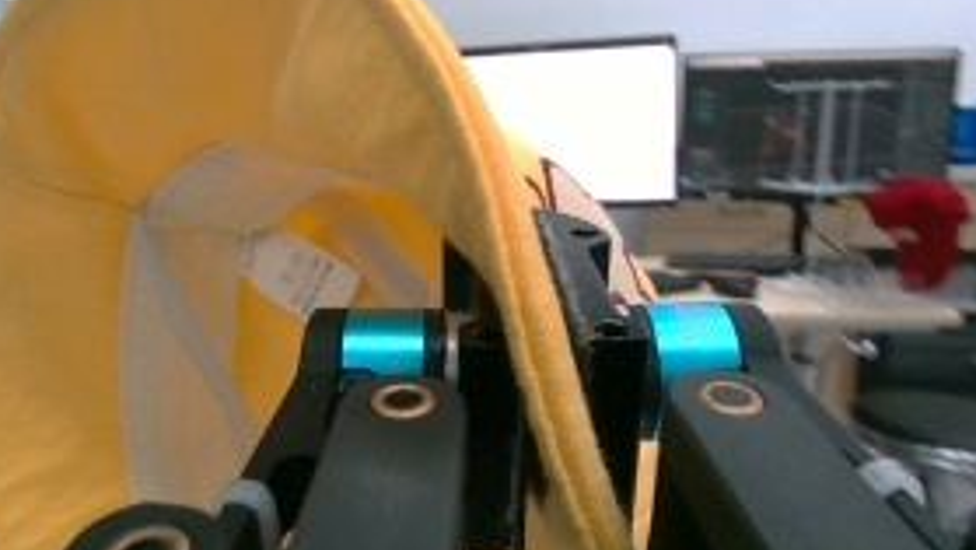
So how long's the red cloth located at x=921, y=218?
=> Somewhere around 19 centimetres.
